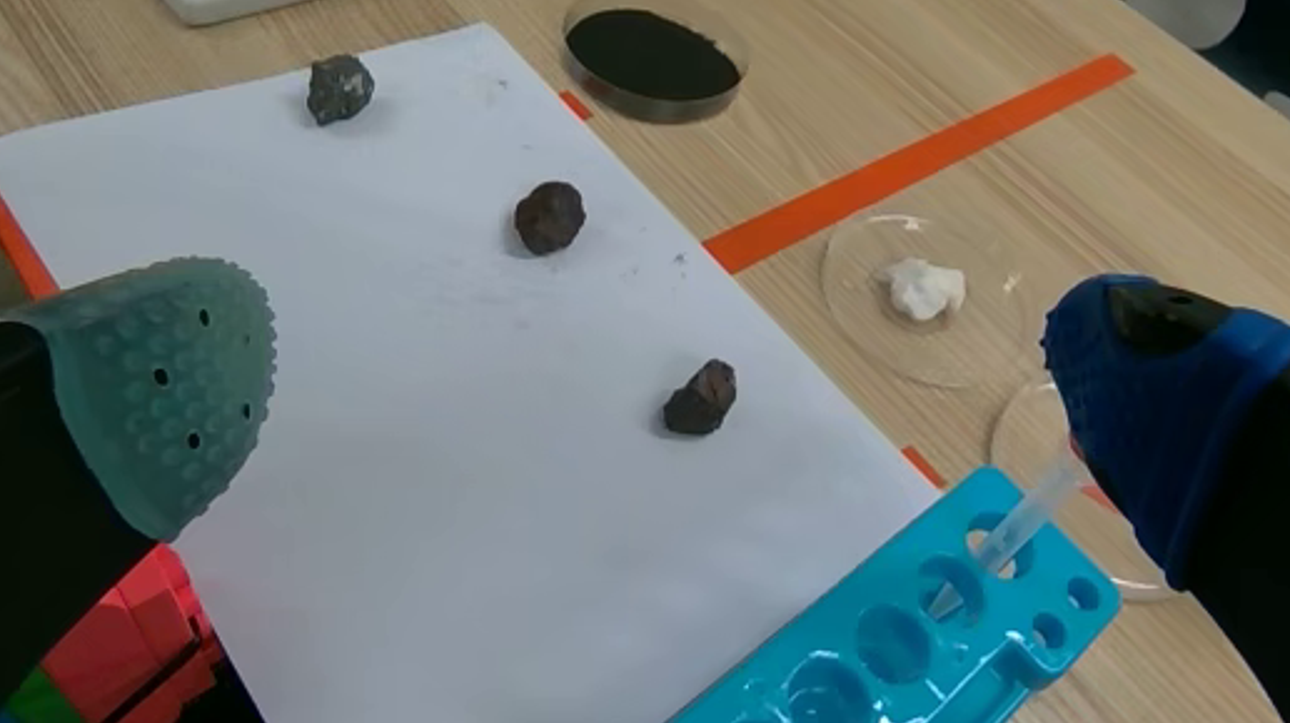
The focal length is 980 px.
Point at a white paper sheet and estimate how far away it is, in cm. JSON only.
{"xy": [470, 577], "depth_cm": 29.2}
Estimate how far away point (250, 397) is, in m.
0.105
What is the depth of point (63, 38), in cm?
38.8
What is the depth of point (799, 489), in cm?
34.0
